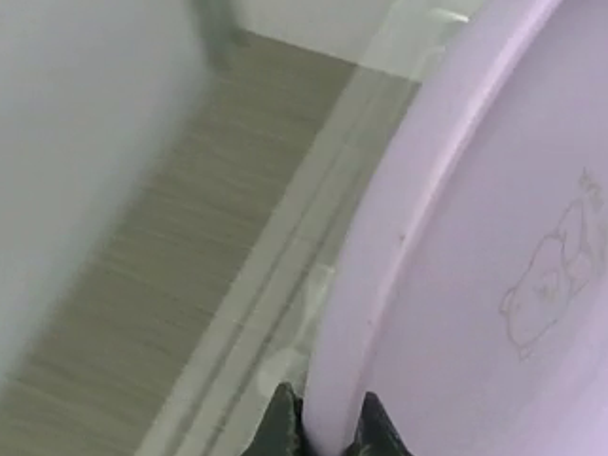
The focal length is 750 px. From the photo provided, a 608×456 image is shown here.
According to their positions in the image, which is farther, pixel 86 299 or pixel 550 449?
pixel 86 299

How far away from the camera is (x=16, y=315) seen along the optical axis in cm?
52.1

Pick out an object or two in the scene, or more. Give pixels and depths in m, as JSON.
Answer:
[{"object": "lavender plate", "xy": [595, 216], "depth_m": 0.180}]

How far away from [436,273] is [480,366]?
3.7 centimetres

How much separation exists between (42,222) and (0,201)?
45 mm

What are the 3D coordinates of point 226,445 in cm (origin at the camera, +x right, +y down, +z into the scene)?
(-4.7, 13.3, 44.7)

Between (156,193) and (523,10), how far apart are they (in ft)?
1.543

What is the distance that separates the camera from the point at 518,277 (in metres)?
0.168

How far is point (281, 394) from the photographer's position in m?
0.135

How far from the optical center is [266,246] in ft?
1.699

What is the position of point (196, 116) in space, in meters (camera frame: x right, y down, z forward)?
(-0.082, -0.084, 0.593)

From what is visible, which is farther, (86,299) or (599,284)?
(86,299)

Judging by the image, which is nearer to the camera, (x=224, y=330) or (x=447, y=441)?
(x=447, y=441)

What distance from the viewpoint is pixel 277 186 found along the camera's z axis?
0.550 metres

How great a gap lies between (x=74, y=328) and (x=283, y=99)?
0.769 ft

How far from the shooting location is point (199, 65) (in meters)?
0.623

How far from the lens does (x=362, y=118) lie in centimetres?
56.2

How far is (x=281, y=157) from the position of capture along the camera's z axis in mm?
563
